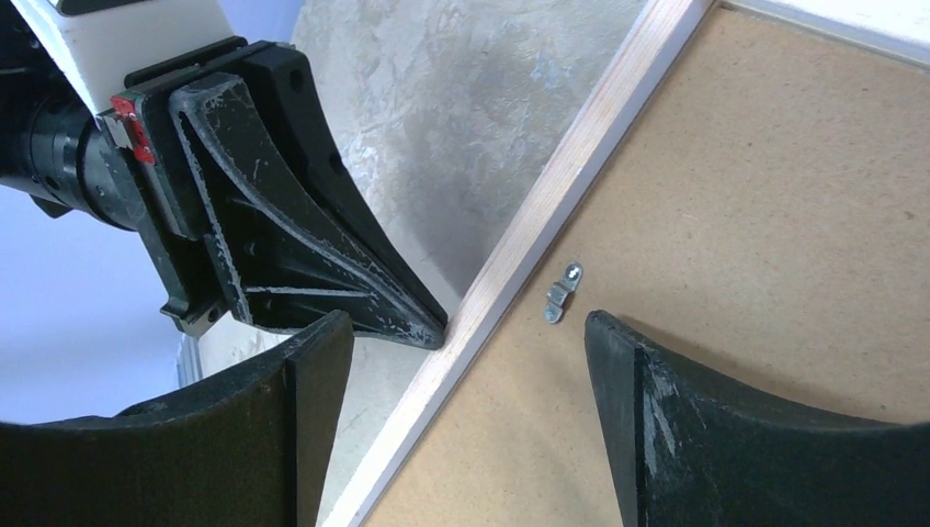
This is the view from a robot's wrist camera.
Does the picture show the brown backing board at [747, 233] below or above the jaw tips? above
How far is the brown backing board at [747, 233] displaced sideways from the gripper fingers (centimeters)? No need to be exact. 7 to the right
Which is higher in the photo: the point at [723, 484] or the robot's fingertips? the robot's fingertips
